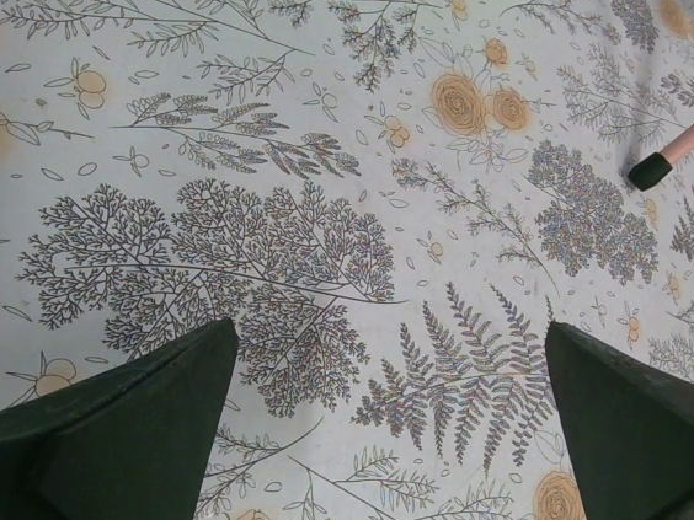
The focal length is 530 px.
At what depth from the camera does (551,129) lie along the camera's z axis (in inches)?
13.51

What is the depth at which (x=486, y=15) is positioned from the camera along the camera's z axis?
0.339 metres

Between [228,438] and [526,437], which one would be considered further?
[526,437]

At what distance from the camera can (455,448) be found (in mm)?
262

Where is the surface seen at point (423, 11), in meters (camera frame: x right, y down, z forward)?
(0.046, -0.149, 0.314)

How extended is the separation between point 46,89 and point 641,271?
0.361 meters

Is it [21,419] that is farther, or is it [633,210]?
[633,210]

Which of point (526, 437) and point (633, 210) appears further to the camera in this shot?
point (633, 210)

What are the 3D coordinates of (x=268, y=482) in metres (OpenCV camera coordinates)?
(-0.032, 0.092, 0.221)

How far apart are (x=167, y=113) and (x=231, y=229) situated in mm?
56

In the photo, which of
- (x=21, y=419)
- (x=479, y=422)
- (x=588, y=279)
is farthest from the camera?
(x=588, y=279)

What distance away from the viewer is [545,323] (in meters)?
0.306

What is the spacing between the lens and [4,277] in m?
0.199

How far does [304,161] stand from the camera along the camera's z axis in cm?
26.0

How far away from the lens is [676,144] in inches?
13.62

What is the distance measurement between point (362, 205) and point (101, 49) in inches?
5.16

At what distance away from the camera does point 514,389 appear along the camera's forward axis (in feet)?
0.935

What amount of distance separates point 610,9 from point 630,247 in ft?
0.651

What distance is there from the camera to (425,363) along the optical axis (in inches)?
10.42

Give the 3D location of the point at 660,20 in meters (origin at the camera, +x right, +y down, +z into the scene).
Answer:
(0.272, -0.208, 0.434)

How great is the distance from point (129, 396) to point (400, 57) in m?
0.256

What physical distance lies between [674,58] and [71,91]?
45.9 centimetres

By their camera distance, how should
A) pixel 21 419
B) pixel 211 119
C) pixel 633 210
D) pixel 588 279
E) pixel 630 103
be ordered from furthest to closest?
1. pixel 630 103
2. pixel 633 210
3. pixel 588 279
4. pixel 211 119
5. pixel 21 419
